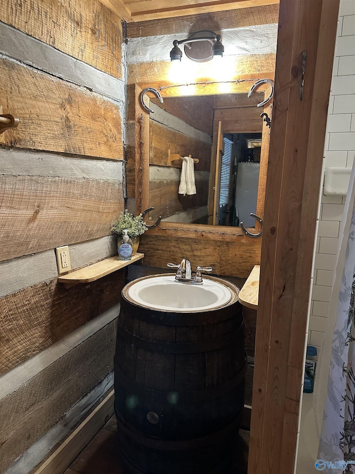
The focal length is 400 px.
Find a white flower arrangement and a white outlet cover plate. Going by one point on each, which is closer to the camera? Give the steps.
White flower arrangement: pixel (129, 224), depth ~ 212.6 cm
White outlet cover plate: pixel (59, 259), depth ~ 175.8 cm
Depths: 175.8 < 212.6
Closer to the camera: white outlet cover plate
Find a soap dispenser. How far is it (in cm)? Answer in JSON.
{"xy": [125, 247], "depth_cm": 206.2}
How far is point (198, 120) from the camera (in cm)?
206.1
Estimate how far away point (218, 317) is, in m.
1.63
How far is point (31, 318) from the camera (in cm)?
163.5
